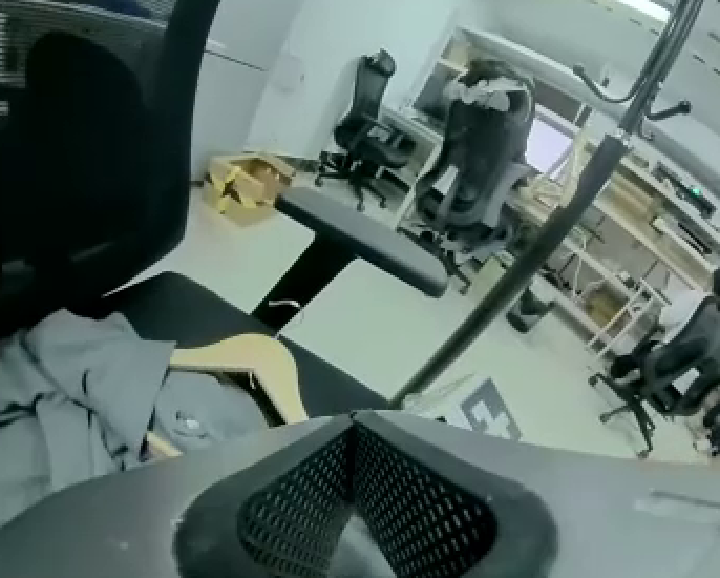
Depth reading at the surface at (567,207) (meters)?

0.53 meters

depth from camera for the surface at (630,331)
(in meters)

2.30 meters

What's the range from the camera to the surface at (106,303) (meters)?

0.37 meters

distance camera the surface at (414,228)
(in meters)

2.21 meters

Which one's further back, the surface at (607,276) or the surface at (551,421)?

the surface at (607,276)

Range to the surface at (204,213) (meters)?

1.40 meters

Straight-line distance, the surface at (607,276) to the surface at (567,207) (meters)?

2.51 meters

